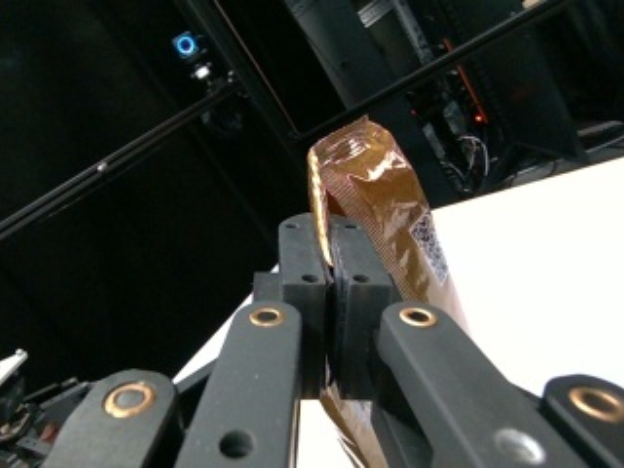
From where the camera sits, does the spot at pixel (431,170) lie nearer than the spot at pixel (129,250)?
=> no
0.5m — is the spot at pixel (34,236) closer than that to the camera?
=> no
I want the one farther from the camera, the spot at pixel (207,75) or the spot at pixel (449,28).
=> spot at pixel (449,28)
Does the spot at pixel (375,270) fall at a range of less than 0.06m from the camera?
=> no
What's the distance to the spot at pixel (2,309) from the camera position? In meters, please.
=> 1.06
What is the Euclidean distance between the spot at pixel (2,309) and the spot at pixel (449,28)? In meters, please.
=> 2.00
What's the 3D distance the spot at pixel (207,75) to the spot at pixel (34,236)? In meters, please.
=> 0.80
